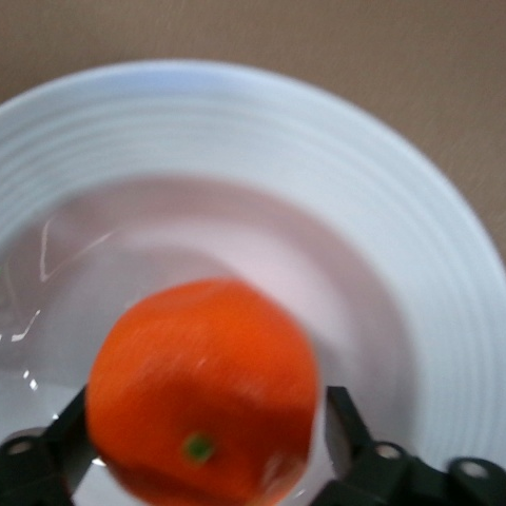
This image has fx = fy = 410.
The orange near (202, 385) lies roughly 64 mm from the fingertips.
